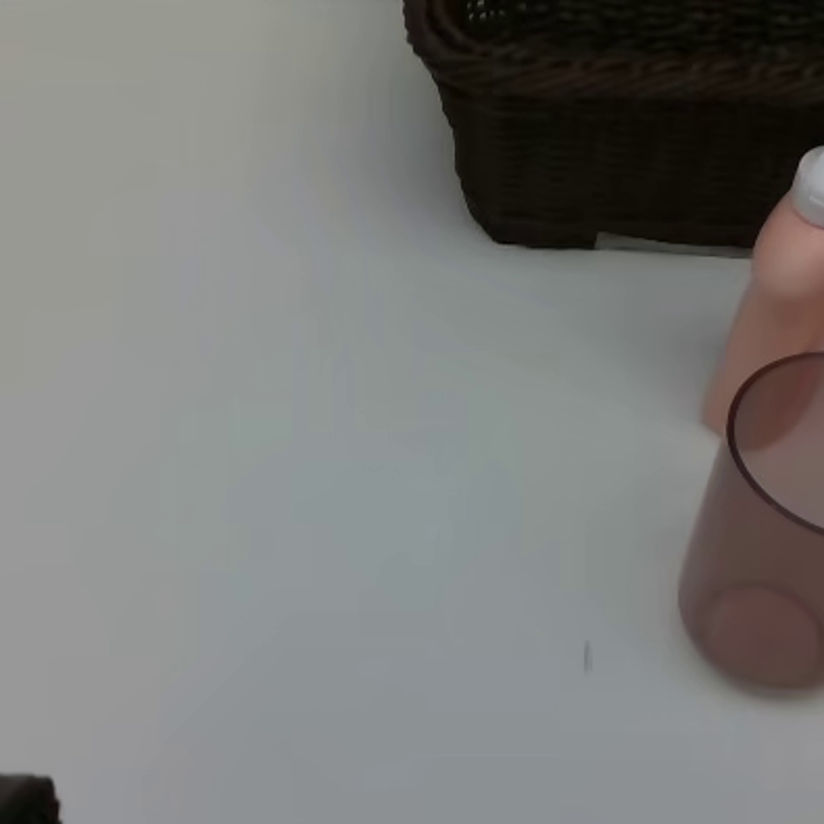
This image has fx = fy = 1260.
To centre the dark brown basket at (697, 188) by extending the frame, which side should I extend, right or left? right
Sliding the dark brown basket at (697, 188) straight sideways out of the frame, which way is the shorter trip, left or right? right
